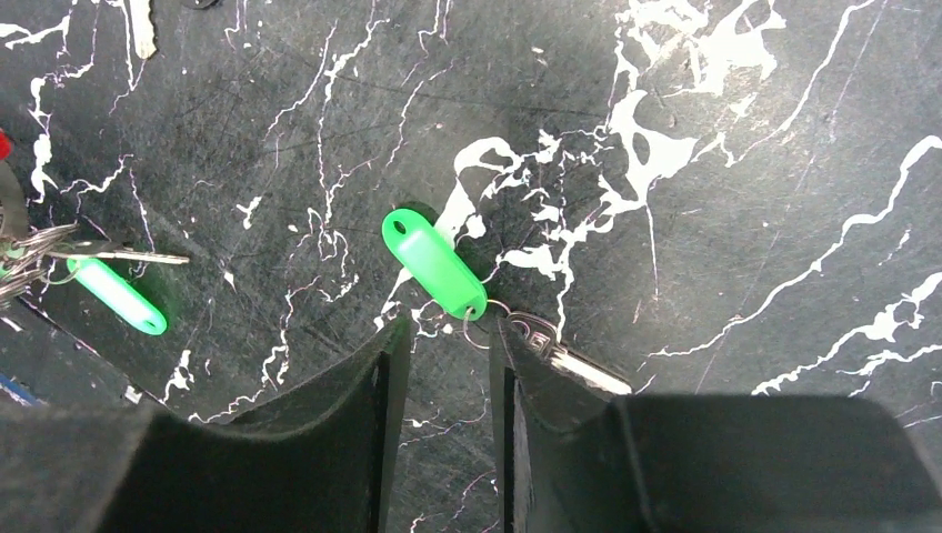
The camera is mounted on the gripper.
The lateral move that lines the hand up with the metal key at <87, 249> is 16 cm left.
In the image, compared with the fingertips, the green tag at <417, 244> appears higher.
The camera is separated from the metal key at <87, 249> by 21 cm.
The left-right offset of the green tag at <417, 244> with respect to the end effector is 1 cm left.
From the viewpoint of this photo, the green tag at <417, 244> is 16 cm away.
